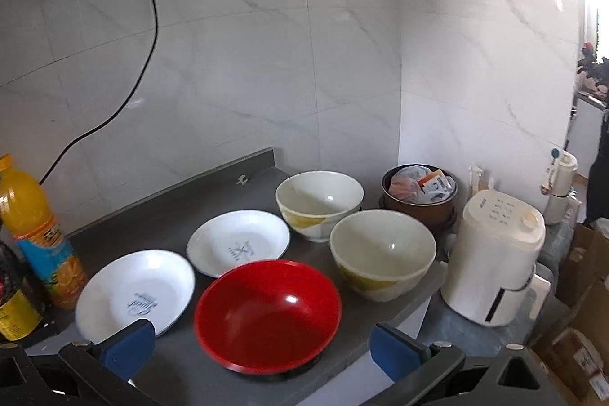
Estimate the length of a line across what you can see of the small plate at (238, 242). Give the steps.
Actual size ≈ 17.6 cm
Edge pixels: (187, 256), (286, 225)
Size in the image = sqrt((286 - 187)^2 + (256 - 225)^2) = 104 px
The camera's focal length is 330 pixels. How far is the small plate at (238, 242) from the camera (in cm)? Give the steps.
Distance from the camera = focal length * actual size / size in the image = 330 * 17.6 / 104 = 55.8 cm
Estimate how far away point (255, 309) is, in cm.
42.9
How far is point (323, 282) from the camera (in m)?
0.389
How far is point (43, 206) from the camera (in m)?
0.419
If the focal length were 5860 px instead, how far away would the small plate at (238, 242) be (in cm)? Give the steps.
Distance from the camera = focal length * actual size / size in the image = 5860 * 17.6 / 104 = 991.7 cm
